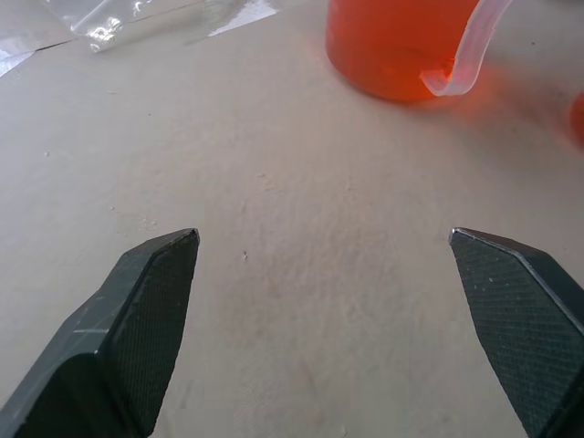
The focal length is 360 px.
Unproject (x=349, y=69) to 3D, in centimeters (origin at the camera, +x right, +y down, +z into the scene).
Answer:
(3.1, -8.3, 19.5)

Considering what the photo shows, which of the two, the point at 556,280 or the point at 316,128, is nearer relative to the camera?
the point at 556,280

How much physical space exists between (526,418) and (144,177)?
0.149 metres

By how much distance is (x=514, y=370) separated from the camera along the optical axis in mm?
71

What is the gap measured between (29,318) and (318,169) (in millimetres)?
121

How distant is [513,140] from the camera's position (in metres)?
0.173

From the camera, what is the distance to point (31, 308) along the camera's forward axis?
0.393ft

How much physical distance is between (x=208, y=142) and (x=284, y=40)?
94mm

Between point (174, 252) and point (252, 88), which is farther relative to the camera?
point (252, 88)

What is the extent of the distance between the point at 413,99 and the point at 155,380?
18.1 cm

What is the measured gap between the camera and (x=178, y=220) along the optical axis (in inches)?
5.62

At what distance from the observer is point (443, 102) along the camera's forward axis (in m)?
0.189

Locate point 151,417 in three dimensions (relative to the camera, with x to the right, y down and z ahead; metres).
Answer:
(-0.026, 0.037, 0.067)

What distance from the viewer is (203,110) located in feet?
0.583

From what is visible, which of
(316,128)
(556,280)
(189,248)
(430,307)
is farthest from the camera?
(316,128)

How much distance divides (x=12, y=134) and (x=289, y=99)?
0.134 metres

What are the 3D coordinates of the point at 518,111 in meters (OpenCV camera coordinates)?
(0.121, -0.058, 0.187)

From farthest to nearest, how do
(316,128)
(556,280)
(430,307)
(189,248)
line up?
1. (316,128)
2. (430,307)
3. (189,248)
4. (556,280)

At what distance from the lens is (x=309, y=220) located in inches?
5.70

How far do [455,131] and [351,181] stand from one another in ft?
0.210

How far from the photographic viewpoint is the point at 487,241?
0.083m

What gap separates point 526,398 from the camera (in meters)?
0.067
